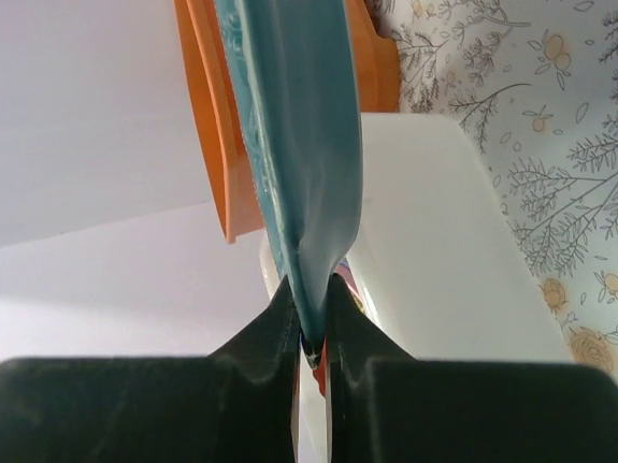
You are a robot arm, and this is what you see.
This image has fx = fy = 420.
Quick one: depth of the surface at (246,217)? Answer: Approximately 508 mm.
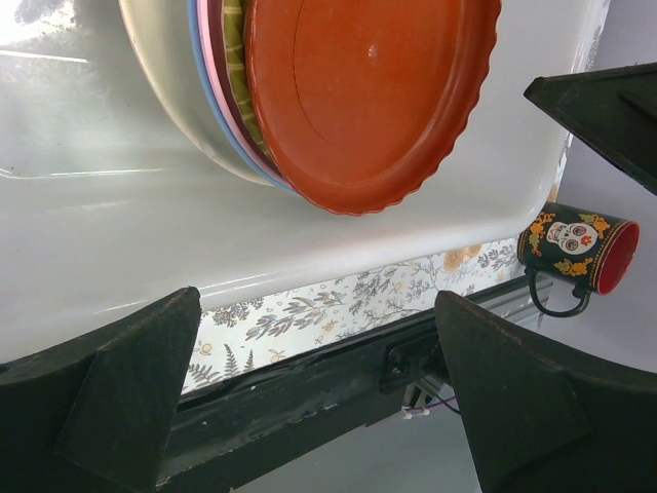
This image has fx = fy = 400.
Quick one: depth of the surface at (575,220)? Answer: Approximately 526 mm.
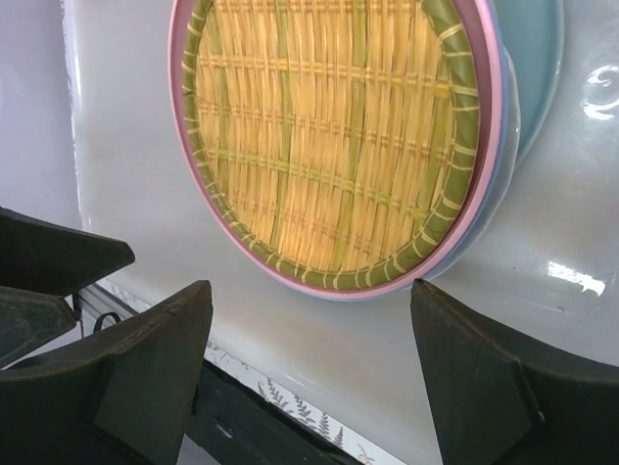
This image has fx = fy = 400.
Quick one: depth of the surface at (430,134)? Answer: Approximately 167 mm.
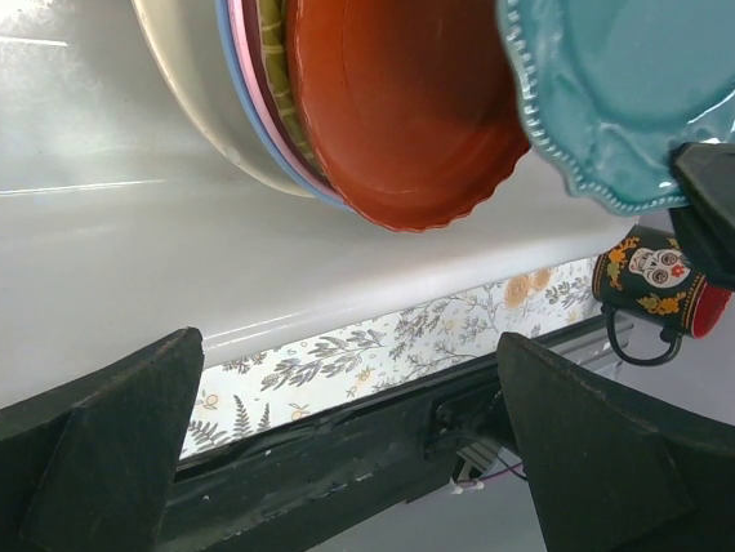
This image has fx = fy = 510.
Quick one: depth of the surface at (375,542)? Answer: Approximately 491 mm.
